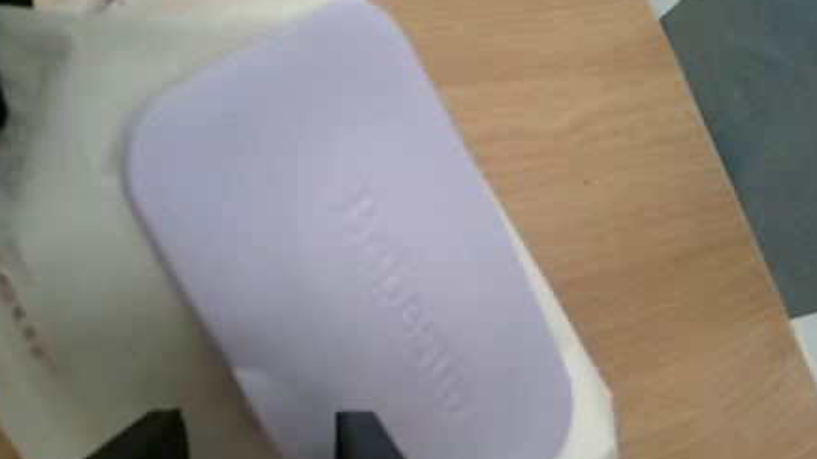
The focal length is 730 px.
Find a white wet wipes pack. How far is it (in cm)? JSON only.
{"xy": [64, 241], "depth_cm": 11.5}
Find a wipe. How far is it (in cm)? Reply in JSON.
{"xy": [10, 230], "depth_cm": 11.8}
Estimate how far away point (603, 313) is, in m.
0.28
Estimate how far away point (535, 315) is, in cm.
16.4
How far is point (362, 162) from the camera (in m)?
0.13
